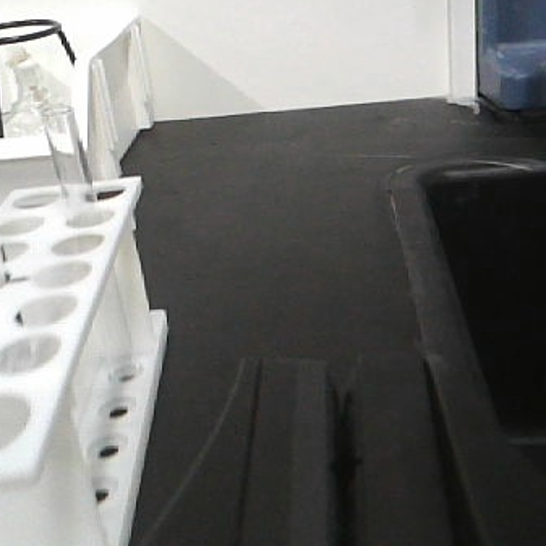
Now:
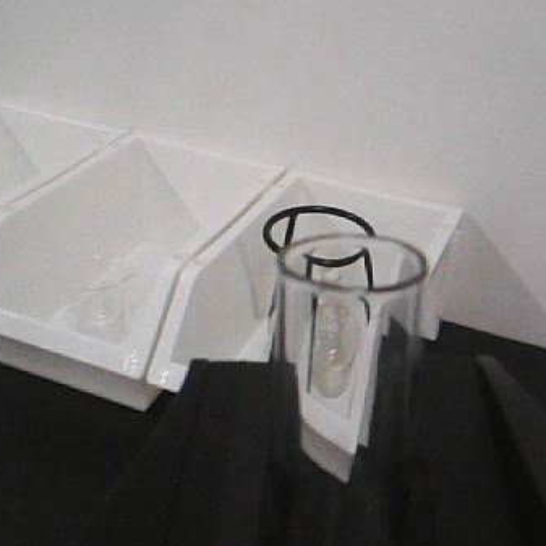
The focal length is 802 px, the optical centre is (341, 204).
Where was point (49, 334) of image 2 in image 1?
out of view
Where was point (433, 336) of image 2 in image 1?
[149, 127]
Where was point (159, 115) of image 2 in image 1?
out of view
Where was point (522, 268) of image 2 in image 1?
[201, 51]
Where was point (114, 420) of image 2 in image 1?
out of view
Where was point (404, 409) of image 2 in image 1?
on the gripper
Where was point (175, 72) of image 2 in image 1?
out of view
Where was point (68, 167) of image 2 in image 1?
out of view
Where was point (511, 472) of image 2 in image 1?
on the gripper
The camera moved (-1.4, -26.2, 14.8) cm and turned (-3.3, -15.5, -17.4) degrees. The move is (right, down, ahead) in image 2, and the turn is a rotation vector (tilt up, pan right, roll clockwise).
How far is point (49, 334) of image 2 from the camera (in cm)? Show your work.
Same point in image 1: out of view, so can't triangulate
Depth by eye: about 55.9 cm
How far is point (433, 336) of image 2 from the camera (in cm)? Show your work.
Same point in image 1: (149, 127)
Lens distortion: small
Without the rotation = (149, 127) rotated by (3.3, 15.5, 17.4) degrees = (404, 62)
Disparity in y = 62 - 336 = -274 px
Pixels from centre = 62 - 204 = -142 px
Depth = (focal length * move down - pixels from centre * move ahead) / disparity = (802 * (-26.2) - (-142) * 14.8) / (-274) = (-21012.4 - (-2101.6)) / (-274) = -18910.8 / (-274) = 69.0 cm
